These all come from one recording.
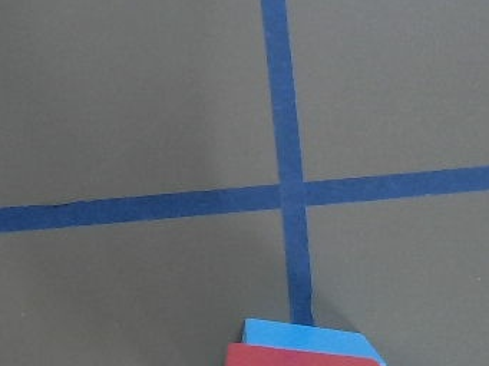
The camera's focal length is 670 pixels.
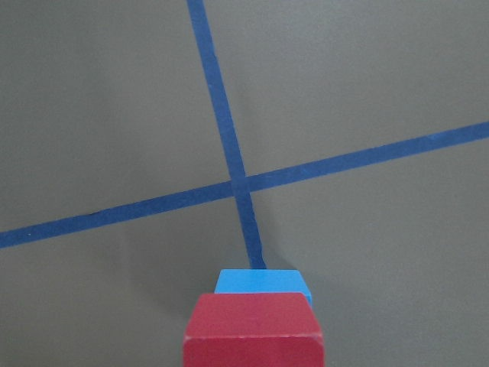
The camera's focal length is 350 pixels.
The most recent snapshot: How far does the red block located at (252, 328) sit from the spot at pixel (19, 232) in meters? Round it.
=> 0.17 m.
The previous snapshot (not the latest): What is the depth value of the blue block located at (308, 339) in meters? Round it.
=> 0.25 m.
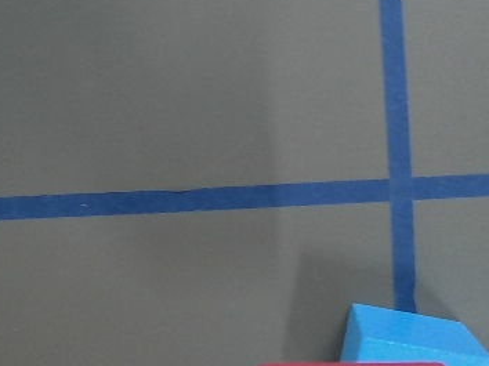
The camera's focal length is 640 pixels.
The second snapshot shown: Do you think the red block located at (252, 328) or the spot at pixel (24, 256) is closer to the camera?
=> The red block located at (252, 328).
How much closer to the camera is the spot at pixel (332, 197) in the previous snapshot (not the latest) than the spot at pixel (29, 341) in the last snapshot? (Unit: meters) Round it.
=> 0.07 m.
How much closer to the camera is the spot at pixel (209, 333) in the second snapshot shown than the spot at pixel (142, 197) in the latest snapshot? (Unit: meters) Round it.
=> 0.15 m.
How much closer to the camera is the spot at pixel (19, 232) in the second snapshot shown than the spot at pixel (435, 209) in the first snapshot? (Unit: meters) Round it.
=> 0.05 m.
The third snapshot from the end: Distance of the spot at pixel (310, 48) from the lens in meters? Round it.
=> 0.27 m.
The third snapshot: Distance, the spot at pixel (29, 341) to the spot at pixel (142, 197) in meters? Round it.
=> 0.08 m.
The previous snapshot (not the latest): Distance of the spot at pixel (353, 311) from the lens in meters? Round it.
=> 0.23 m.
